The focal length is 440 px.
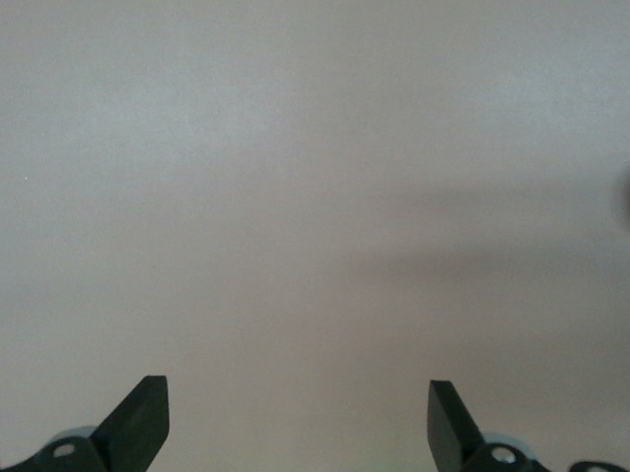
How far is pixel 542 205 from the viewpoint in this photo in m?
0.595

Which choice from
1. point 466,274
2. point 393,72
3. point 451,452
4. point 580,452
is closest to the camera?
point 451,452

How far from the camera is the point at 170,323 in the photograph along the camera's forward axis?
635 millimetres

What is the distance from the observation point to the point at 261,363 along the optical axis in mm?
644

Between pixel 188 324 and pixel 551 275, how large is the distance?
519 mm

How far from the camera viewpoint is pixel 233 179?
0.598 m

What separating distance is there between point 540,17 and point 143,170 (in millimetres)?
553

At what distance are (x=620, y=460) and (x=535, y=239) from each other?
1.244 feet

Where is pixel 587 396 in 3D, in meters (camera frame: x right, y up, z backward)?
(0.405, -0.239, -0.641)

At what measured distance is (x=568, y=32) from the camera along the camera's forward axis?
1.821ft

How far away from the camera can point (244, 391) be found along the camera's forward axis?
0.652 meters

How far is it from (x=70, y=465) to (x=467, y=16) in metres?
0.614

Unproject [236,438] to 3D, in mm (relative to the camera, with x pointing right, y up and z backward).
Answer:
(-118, -306, -666)

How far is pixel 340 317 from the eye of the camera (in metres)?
0.629

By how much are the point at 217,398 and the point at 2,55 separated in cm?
54.4

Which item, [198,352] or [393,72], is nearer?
[393,72]

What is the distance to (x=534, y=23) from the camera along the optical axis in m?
0.554

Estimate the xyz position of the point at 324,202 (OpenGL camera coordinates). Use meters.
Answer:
(0.013, 0.045, -0.601)

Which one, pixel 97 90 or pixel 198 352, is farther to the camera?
pixel 198 352

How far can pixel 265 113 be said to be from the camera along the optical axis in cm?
58.2

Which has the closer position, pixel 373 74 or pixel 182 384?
pixel 373 74

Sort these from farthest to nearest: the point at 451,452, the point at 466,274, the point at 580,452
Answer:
the point at 580,452 > the point at 466,274 > the point at 451,452

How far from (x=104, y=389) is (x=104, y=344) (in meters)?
0.071
